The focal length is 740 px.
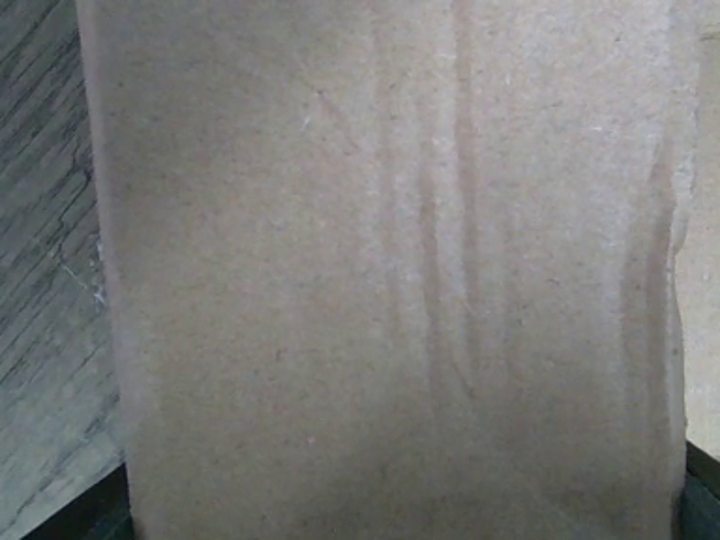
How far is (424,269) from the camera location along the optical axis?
7.1cm

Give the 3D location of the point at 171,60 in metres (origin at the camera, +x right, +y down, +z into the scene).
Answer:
(-0.017, -0.019, 0.067)

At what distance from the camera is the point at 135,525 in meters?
0.077

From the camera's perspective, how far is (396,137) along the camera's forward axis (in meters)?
0.069

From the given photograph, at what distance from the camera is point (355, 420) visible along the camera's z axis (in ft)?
0.240

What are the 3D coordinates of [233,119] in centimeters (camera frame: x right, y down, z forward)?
(-1.2, -1.4, 6.8)

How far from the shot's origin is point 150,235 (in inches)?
2.76

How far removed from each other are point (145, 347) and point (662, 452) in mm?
53

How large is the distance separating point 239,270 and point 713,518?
0.169ft

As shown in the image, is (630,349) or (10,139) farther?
(10,139)

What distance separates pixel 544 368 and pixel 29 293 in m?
0.149

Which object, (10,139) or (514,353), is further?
(10,139)

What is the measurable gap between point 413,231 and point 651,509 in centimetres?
3.8

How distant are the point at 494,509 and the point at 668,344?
2.4 cm

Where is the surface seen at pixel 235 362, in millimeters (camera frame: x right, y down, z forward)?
(-12, 9, 72)

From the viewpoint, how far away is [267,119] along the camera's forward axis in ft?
0.223

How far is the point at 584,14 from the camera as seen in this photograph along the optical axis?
66mm

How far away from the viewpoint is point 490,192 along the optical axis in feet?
0.228

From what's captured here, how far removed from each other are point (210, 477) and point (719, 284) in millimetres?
137

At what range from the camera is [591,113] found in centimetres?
6.8

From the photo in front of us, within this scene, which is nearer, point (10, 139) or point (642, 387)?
point (642, 387)
